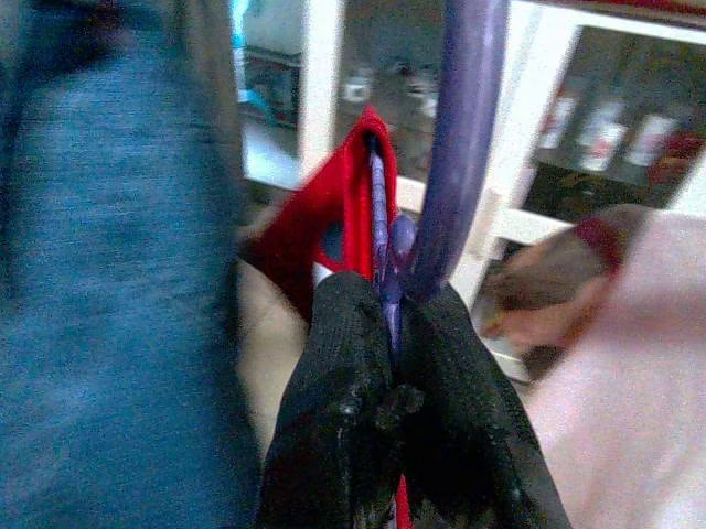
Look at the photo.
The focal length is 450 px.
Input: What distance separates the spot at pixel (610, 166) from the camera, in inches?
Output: 32.1 inches
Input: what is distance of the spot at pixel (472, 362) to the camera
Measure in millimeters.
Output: 64 millimeters
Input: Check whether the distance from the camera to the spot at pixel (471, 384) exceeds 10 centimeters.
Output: nope
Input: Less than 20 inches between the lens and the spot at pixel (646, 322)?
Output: yep
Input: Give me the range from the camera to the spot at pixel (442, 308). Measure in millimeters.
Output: 73 millimeters
